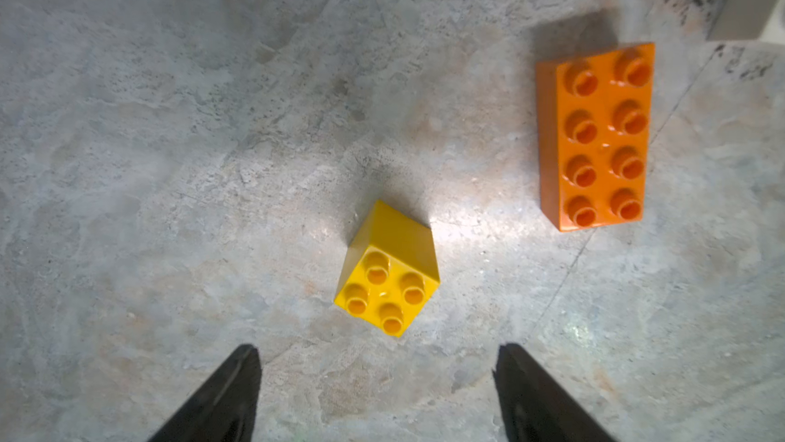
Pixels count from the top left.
The orange brick @ (593, 91) stays put; if you carried the yellow brick @ (387, 285) there, would you move it right or left across the image? -> Right.
For moving the orange brick @ (593, 91) to the yellow brick @ (387, 285), state the direction in the image: up or down. -> Down.
Moving forward 10 cm, would the gripper's fingertips stop short of the orange brick @ (593, 91)? -> No.
